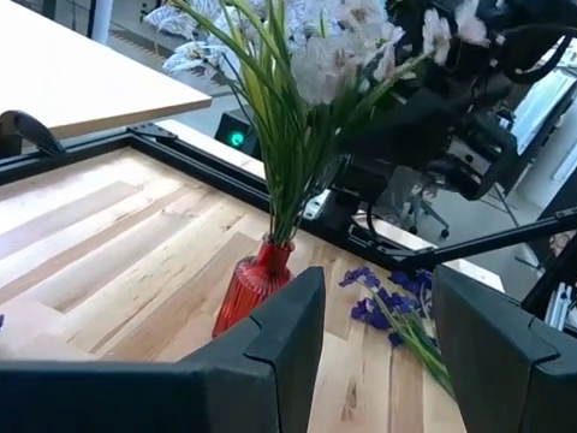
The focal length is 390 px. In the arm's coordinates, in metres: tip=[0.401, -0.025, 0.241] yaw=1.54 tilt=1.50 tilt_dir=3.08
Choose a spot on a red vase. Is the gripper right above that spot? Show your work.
Red vase: pixel (263, 276)
Spot straight below the gripper: below the image
Offset right in the image ≈ -0.029 m
Offset up in the image ≈ 0.197 m
Image right, in the arm's axes = (cos(yaw), sin(yaw)) = (cos(1.54), sin(1.54)) = (0.031, 1.000)
Image up, in the arm's axes = (-sin(yaw), cos(yaw)) = (-1.000, 0.031)
Move = offset right × image right + offset up × image up = -0.029 × (0.031, 1.000) + 0.197 × (-1.000, 0.031) = (-0.198, -0.023) m
New position = tip + move = (0.401, -0.025) + (-0.198, -0.023) = (0.203, -0.048) m
Distance to move = √((-0.198)² + (-0.023)²) = 0.199 m
Lined up (within 0.02 m)? 0.199 ≥ 0.02, so no
